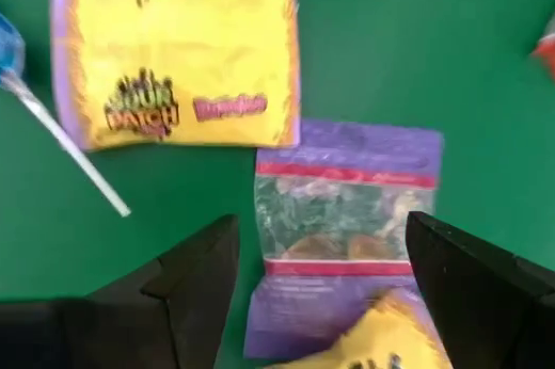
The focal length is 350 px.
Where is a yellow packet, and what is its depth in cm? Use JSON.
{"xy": [174, 65], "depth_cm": 11.5}
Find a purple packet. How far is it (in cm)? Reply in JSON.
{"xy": [345, 222], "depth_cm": 13.5}
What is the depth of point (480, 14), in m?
0.143
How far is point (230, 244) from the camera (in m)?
0.091
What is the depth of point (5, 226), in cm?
11.9
